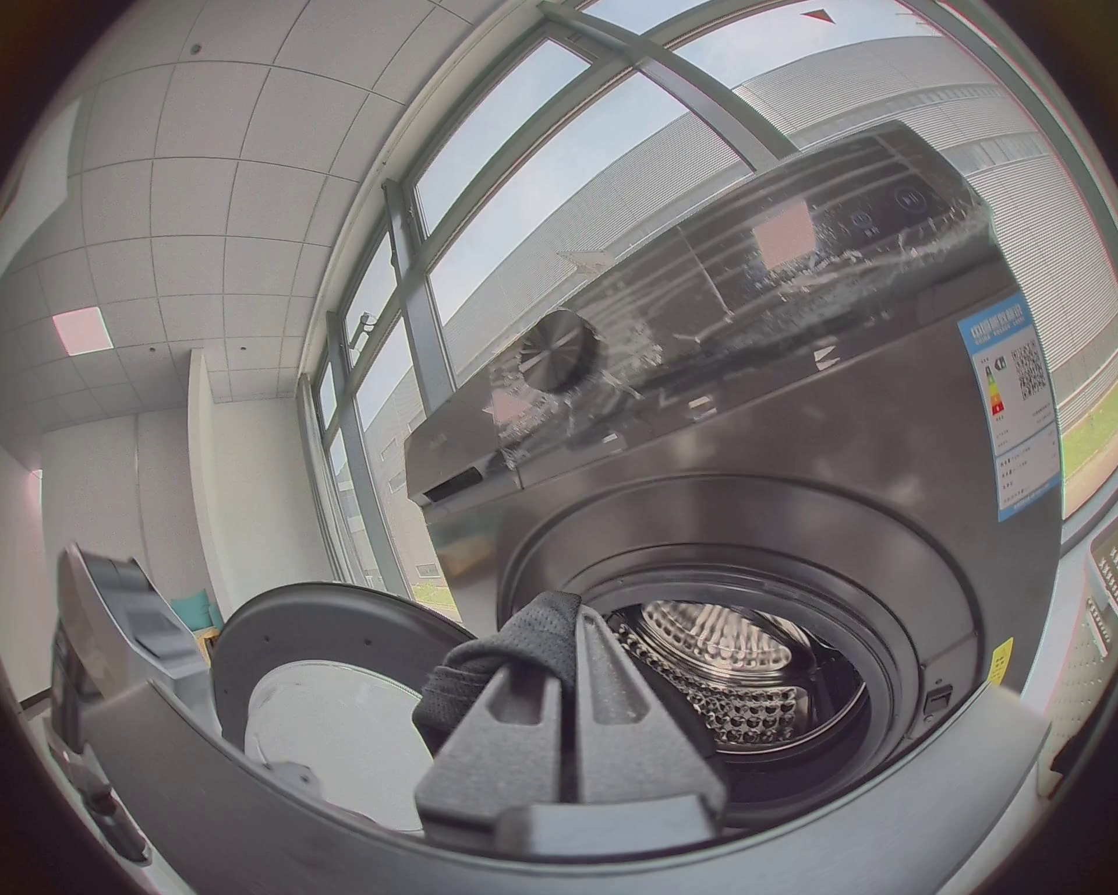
<question>What width must the gripper clear to close on the round dial seen at 559,351?</question>
<answer>roughly 61 millimeters</answer>
<question>So how far away from us is the round dial seen at 559,351 in this picture?</question>
<answer>roughly 197 millimeters</answer>
